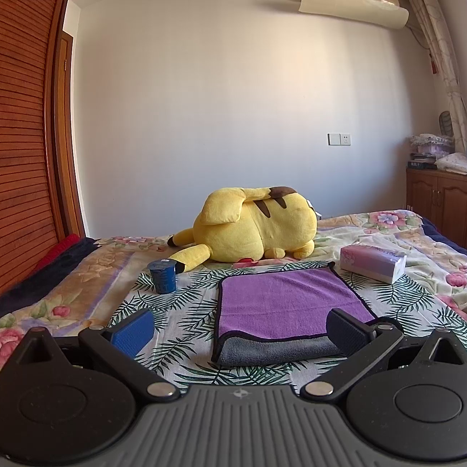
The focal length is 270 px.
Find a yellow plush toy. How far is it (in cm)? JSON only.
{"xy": [254, 230], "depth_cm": 77.2}
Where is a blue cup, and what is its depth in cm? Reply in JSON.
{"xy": [162, 277], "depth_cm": 56.3}
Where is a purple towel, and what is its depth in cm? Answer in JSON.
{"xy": [286, 302], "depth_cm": 50.5}
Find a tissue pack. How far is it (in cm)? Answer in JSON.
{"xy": [373, 262], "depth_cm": 55.9}
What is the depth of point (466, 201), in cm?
110.6
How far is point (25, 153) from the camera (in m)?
0.592
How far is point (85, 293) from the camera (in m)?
0.573
